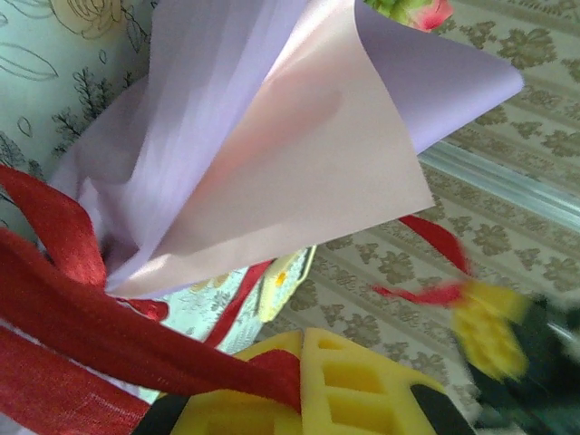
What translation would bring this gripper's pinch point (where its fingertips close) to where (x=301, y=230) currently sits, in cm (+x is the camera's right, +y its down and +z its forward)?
(0.1, -3.0, 2.8)

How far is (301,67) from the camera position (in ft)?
0.442

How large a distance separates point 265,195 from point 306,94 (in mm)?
42

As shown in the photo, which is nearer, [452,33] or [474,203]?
[452,33]

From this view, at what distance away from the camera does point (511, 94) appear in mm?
148

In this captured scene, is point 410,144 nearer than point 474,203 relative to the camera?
Yes

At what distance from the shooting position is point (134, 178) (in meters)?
0.100

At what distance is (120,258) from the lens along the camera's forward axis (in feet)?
0.377

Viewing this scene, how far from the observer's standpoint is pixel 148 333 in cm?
7.5

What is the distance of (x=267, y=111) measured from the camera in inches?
5.19

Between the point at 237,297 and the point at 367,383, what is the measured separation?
0.352 meters

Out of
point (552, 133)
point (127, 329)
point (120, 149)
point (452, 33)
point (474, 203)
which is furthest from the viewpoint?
point (474, 203)

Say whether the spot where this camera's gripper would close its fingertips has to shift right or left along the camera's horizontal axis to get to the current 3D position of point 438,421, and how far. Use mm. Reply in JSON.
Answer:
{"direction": "right", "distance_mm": 20}

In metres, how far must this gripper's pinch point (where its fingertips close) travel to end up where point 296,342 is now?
0.012

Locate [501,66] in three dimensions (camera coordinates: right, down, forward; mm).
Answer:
(84, -61, 141)

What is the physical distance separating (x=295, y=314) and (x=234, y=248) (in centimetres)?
59.7

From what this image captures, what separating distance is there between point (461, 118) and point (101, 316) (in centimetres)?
14.3

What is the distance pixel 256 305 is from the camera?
1.681ft

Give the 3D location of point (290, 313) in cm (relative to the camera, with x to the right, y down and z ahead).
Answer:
(-0.5, 18.6, 69.3)

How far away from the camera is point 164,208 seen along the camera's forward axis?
0.361 ft

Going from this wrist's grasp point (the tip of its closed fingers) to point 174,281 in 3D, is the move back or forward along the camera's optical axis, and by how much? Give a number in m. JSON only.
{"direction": "forward", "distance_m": 0.031}

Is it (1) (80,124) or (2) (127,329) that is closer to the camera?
(2) (127,329)

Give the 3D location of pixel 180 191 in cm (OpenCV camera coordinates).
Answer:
(-3.5, -0.8, 11.1)

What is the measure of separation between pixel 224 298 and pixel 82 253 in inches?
11.09

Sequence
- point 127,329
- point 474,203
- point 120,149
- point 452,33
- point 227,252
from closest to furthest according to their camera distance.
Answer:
point 127,329 → point 120,149 → point 227,252 → point 452,33 → point 474,203

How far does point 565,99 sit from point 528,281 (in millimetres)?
333

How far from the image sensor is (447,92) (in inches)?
5.45
